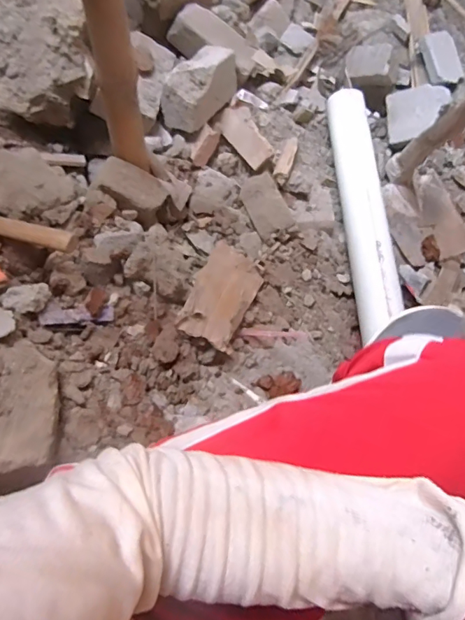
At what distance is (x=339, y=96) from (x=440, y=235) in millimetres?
386

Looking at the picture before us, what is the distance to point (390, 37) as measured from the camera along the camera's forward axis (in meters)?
1.152

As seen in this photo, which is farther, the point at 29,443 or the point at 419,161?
the point at 419,161

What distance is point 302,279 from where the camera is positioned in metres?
0.964

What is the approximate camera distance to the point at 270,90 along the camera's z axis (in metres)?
1.049

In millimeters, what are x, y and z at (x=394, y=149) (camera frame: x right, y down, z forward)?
(392, -391, 1114)

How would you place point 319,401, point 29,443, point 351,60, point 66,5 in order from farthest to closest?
point 351,60 > point 66,5 > point 29,443 > point 319,401

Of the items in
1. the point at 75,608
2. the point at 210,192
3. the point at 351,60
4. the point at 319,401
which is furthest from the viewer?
the point at 351,60

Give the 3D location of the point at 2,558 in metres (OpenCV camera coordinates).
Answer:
(-0.101, 0.108, 0.207)

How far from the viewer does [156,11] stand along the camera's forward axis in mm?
948

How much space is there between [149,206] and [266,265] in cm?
25.1

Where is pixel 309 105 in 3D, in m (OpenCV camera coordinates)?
(0.183, -0.490, 1.087)

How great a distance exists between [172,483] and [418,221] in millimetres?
941

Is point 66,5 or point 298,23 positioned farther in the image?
point 298,23

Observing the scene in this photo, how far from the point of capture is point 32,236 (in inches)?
27.73

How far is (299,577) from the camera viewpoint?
287mm

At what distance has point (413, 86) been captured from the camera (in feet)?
3.725

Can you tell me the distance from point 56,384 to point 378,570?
1.702ft

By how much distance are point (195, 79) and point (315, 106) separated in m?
0.343

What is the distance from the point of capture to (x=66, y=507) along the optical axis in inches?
9.97

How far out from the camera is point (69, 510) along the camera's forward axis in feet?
0.824

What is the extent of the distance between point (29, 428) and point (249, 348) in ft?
1.279

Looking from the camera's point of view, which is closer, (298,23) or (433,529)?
(433,529)
